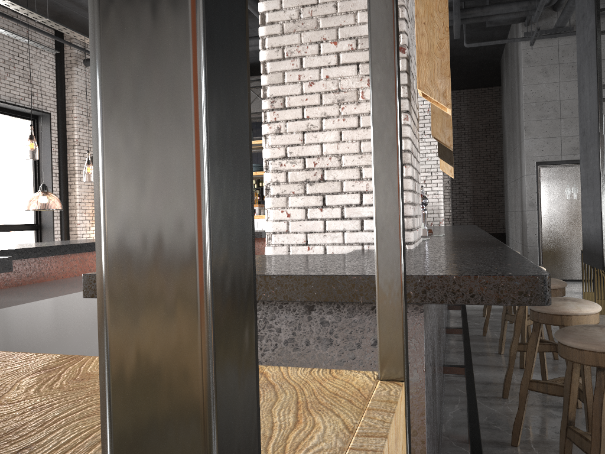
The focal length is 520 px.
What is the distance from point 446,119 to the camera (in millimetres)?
3292

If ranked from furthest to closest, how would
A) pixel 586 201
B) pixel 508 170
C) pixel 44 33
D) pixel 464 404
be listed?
pixel 508 170 → pixel 44 33 → pixel 586 201 → pixel 464 404

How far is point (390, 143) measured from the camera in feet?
2.32

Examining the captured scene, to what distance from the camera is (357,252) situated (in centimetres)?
261

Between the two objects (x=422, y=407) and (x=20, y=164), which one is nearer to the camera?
(x=422, y=407)

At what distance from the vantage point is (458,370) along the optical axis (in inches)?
135

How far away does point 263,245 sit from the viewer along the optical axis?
24.1ft

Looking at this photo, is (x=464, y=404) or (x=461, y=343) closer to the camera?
(x=464, y=404)

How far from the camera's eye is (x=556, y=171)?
29.9 ft

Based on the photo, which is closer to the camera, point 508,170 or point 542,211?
point 542,211

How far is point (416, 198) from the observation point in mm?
3082

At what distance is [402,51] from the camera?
2.73m

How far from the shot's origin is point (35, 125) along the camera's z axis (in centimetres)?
987

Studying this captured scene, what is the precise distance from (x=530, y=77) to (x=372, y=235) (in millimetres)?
7677

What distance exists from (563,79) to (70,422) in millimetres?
9927

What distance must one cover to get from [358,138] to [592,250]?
13.4ft

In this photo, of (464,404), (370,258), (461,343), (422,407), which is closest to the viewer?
(422,407)

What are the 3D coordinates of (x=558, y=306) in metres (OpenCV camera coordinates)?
(1.26, 0.44, 2.57)

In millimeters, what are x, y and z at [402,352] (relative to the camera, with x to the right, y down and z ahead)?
(134, 183, 705)

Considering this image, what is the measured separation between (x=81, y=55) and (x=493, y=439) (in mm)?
10164

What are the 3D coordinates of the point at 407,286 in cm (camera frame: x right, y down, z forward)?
(32, 21, 158)

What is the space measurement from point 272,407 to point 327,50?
2.49 metres

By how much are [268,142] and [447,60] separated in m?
1.19
